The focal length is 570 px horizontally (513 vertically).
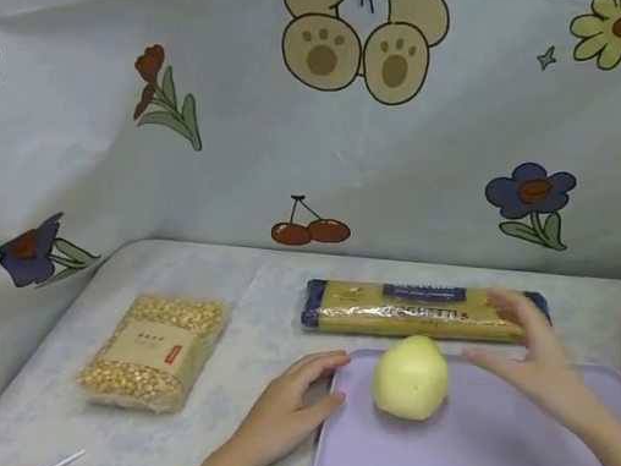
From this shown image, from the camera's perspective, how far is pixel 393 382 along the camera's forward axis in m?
0.49

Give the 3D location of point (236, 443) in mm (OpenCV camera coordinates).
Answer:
(-62, 198, 486)

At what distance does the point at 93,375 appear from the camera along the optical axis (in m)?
0.56

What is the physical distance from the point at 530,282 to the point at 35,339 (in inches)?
21.60

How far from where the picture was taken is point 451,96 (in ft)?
1.86

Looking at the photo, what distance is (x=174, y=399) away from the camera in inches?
21.78

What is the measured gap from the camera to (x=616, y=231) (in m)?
0.64

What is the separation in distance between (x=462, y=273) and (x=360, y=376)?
21.7 cm

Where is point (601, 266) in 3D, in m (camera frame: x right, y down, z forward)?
(0.369, 0.043, 0.683)

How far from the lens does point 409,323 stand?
605mm

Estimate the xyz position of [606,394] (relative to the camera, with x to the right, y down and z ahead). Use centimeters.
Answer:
(28.9, 17.4, 51.0)

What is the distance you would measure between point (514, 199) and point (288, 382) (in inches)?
13.18

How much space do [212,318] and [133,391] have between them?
111mm

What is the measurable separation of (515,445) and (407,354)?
13.8cm

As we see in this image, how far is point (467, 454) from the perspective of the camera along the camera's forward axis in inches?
19.01

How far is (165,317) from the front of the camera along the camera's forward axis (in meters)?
0.61

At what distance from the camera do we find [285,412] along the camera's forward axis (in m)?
0.51

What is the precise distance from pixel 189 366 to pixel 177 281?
173 millimetres
